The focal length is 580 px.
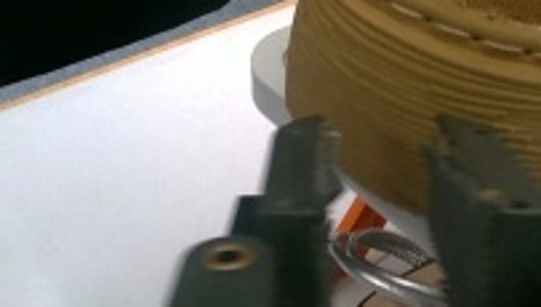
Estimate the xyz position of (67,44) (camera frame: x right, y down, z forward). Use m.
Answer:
(-0.384, -0.210, 1.143)

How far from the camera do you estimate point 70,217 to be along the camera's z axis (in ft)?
1.178

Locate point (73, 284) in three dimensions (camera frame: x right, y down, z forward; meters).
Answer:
(-0.104, 0.069, 0.324)

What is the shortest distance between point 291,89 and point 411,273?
0.150m

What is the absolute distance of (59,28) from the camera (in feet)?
3.662

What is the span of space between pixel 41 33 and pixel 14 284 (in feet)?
2.855

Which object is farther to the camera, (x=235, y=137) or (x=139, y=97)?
(x=139, y=97)

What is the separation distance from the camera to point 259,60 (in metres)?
0.174

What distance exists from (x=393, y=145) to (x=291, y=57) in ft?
0.114

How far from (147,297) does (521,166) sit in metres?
0.268

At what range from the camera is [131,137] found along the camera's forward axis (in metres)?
0.412

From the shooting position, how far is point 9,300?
318mm

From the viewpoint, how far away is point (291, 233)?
0.077 meters

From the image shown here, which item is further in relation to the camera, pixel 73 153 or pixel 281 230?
pixel 73 153

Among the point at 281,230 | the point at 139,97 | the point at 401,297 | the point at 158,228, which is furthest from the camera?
the point at 139,97

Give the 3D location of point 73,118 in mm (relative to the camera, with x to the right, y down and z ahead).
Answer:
(-139, -25, 428)

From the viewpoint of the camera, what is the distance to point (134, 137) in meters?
0.412

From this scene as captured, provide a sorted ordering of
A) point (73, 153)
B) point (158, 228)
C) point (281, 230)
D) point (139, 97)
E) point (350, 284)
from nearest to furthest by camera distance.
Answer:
point (281, 230) → point (350, 284) → point (158, 228) → point (73, 153) → point (139, 97)

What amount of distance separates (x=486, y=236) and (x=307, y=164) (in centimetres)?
2.8

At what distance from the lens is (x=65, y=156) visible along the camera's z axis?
0.399 metres

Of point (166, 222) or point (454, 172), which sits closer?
point (454, 172)

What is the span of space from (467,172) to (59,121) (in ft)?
1.283

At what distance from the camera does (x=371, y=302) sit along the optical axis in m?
0.239
